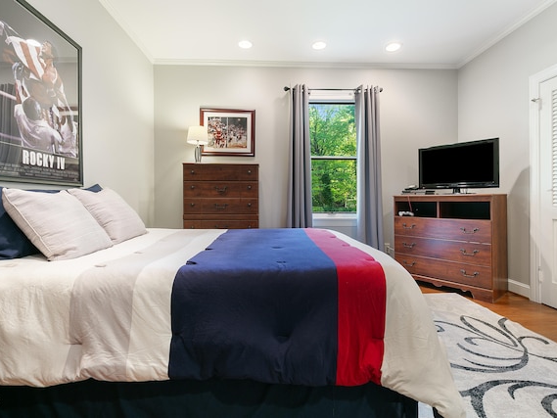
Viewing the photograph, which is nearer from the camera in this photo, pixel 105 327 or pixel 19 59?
pixel 105 327

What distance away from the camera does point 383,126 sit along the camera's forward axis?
385cm

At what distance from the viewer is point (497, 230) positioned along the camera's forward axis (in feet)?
9.16

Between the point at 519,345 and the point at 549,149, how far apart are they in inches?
72.4

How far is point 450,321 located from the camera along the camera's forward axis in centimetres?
227

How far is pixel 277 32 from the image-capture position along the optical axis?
307 centimetres

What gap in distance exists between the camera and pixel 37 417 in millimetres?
1068

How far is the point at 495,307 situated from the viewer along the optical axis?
2599 millimetres

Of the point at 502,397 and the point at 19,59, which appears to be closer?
the point at 502,397

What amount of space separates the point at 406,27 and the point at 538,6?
1124mm

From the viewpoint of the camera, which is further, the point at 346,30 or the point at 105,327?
the point at 346,30

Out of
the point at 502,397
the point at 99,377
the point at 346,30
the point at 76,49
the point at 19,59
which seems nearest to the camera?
the point at 99,377

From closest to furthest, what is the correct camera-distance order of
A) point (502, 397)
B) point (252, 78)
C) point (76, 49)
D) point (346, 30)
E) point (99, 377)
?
1. point (99, 377)
2. point (502, 397)
3. point (76, 49)
4. point (346, 30)
5. point (252, 78)

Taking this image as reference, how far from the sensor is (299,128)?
3.65 m

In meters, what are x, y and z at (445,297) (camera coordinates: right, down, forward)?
(1.68, 0.89, 2.86)

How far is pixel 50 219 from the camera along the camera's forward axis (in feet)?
4.42

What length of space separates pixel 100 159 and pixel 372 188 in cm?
303

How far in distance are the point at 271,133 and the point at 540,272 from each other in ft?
10.6

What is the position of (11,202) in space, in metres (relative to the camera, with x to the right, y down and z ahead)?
(-1.21, -0.03, 1.28)

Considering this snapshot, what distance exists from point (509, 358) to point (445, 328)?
445mm

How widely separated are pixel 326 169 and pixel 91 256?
313 cm

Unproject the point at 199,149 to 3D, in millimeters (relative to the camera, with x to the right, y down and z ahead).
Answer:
(-976, -735, 3504)

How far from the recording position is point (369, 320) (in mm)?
1000
